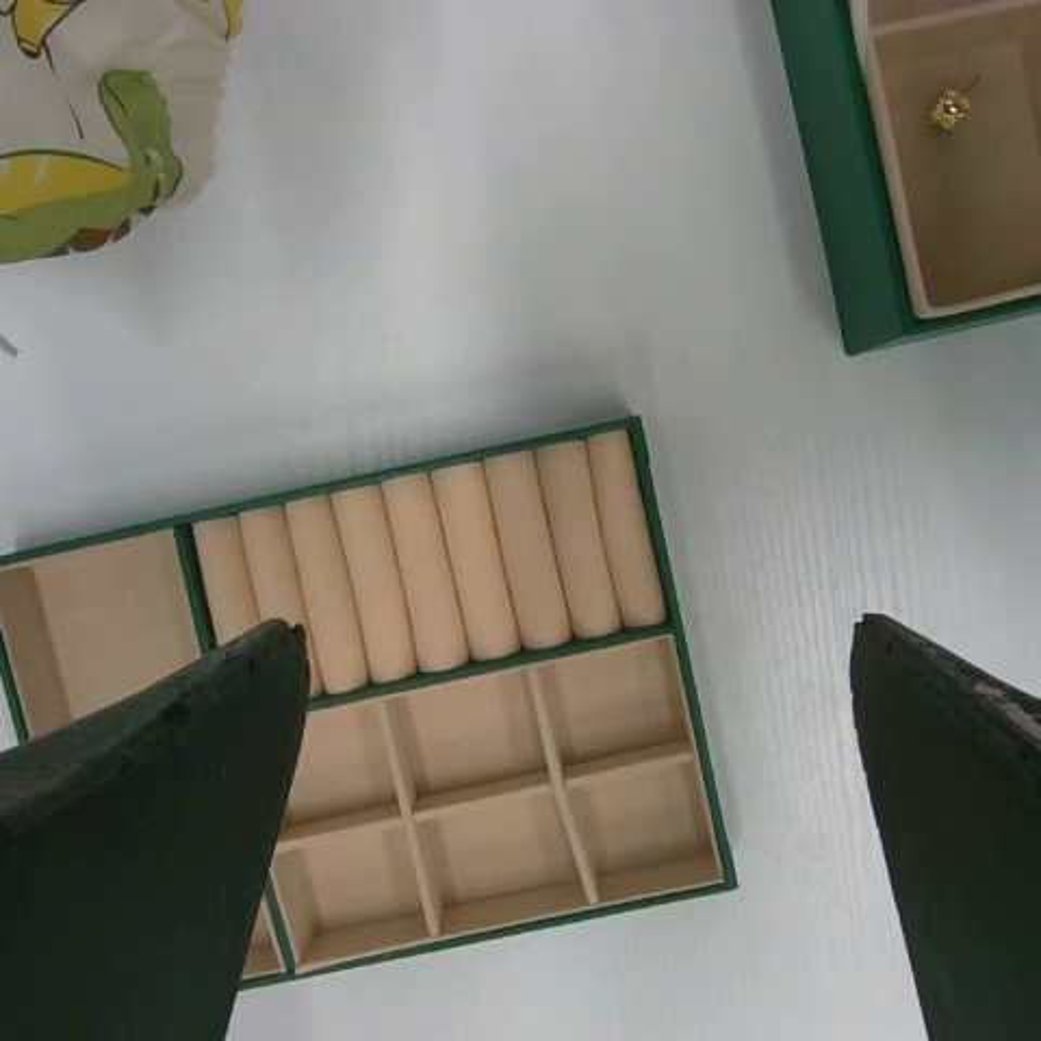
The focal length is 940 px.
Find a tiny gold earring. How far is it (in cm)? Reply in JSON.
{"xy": [953, 107], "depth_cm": 29.5}
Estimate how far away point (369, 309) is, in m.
0.307
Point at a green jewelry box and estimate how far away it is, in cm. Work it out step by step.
Position in the image: (506, 797)
Edges: (304, 488), (401, 955)
Size in pixels = sqrt((401 - 304)**2 + (955 - 488)**2) = 477 px
Actual size ~ 15.4 cm
Distance = focal length * actual size / size in pixels = 940 * 15.4 / 477 = 30.3 cm
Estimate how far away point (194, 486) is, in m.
0.311
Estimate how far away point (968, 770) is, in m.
0.103
